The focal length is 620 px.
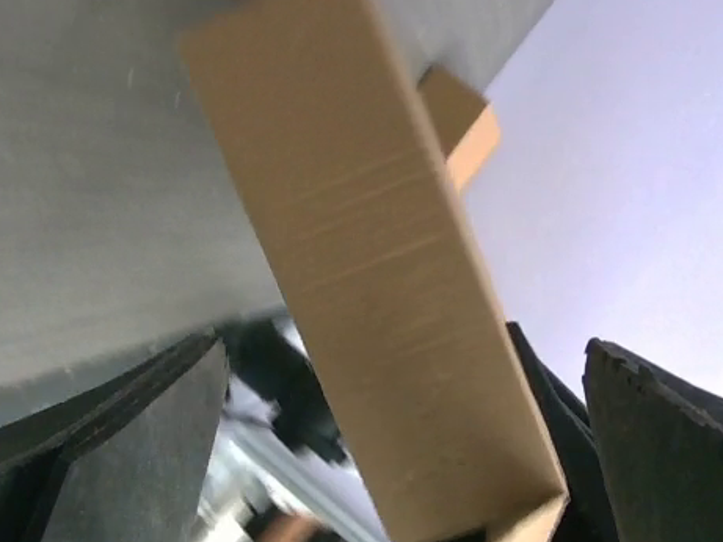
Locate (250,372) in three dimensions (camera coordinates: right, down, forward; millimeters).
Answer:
(-108, 99, 616)

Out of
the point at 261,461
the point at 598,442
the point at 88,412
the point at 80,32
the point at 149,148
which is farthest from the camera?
the point at 261,461

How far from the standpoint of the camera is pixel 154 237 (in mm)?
339

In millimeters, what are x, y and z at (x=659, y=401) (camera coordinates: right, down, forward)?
(49, 22, 98)

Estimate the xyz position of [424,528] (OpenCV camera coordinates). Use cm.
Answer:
(2.1, 8.4, 19.9)

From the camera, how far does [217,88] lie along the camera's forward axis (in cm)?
19.0

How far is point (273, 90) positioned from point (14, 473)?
139mm

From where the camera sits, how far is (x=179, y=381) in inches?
4.69

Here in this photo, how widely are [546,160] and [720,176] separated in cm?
23.3

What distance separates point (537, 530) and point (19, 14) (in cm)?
22.0

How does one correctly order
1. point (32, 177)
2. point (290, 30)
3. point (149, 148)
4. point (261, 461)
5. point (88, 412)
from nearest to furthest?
1. point (88, 412)
2. point (290, 30)
3. point (32, 177)
4. point (149, 148)
5. point (261, 461)

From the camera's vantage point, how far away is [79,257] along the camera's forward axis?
29.4 cm

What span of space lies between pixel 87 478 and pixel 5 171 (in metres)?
0.170

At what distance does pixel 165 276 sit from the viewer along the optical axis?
386 millimetres

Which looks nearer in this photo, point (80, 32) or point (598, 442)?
point (598, 442)

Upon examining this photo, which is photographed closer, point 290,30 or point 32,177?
point 290,30

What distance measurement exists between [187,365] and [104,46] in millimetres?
144

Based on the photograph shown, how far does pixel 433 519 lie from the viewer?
0.198 metres

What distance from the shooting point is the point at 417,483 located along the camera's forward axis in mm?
197

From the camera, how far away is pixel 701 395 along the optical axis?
0.095m

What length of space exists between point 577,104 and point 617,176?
0.372 feet

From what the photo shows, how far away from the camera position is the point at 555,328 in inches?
33.88

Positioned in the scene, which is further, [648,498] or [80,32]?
[80,32]
